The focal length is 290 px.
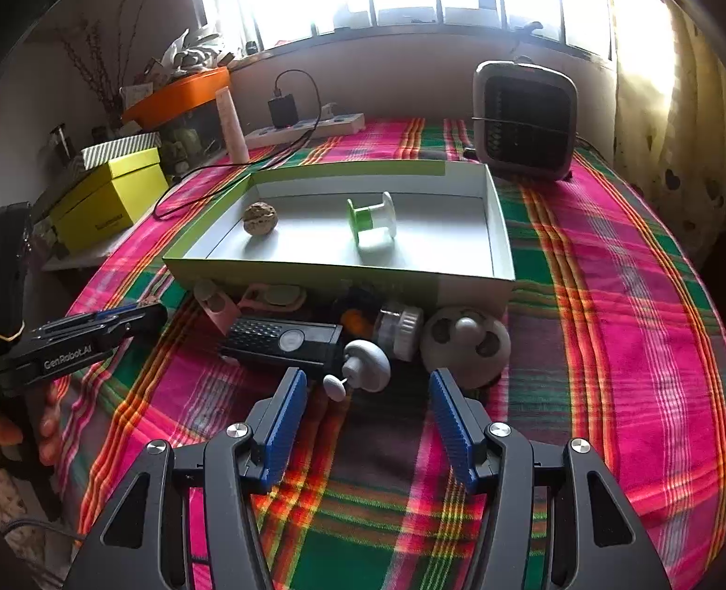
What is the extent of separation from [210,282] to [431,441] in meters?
0.17

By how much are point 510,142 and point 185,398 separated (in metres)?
0.36

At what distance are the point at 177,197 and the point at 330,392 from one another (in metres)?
0.45

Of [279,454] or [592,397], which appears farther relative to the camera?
[592,397]

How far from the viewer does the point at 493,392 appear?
4.86 inches

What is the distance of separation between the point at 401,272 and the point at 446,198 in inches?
5.58

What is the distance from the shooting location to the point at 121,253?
304 mm

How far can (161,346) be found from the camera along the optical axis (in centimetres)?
17.3

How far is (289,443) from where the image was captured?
0.280 feet

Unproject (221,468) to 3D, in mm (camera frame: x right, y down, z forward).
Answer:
(-36, 44, 57)

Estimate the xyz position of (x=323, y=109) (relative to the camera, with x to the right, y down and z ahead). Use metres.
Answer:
(-0.074, -0.346, 0.452)

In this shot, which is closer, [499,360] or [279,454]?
[279,454]

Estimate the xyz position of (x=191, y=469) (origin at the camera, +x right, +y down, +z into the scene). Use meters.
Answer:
(-0.049, 0.049, 0.060)

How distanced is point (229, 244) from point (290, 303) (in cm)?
13.3

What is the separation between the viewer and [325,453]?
0.12 meters

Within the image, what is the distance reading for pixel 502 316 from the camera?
14.0 cm

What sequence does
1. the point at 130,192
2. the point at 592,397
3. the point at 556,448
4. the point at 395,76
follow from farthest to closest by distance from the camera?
the point at 395,76
the point at 130,192
the point at 592,397
the point at 556,448

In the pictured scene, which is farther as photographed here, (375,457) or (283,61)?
(283,61)

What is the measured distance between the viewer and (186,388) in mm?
146

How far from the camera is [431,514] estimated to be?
89 mm

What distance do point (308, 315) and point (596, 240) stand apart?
0.24m

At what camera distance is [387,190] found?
0.845ft

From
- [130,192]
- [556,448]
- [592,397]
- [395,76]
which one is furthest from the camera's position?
[395,76]
